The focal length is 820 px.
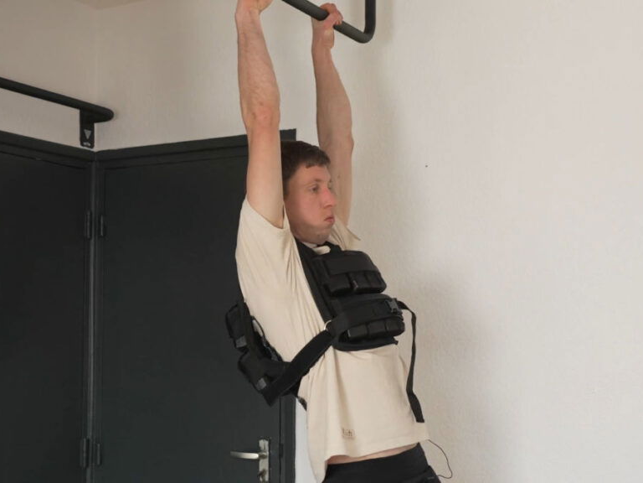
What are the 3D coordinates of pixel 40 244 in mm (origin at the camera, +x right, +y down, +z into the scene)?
(-967, 10, 2784)

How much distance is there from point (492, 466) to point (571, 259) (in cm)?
61

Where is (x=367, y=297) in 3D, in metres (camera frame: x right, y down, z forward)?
(0.11, 0.13, 1.88)

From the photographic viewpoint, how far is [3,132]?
2.64 metres

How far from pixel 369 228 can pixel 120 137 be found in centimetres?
107

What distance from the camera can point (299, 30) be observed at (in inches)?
103

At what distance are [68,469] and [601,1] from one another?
2280 mm

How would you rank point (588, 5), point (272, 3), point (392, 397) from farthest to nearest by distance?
point (272, 3), point (588, 5), point (392, 397)

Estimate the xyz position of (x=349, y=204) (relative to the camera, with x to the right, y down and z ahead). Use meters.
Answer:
(0.08, -0.10, 2.25)

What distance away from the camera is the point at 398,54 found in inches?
96.4

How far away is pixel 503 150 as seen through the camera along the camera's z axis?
90.1 inches

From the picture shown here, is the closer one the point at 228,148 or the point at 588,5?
the point at 588,5

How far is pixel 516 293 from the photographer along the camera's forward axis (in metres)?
2.26

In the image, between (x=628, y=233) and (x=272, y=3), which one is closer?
(x=628, y=233)

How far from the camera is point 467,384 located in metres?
2.31

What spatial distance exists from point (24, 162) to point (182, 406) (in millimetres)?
989

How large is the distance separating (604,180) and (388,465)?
0.95 metres

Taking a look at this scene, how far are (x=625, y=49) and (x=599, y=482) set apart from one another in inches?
44.2

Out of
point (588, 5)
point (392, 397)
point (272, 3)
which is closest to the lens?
point (392, 397)

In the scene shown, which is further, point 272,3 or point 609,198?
point 272,3

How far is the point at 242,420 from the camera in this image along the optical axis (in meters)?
2.68

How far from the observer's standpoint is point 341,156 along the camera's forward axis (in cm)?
226

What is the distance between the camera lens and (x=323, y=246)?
2.01m
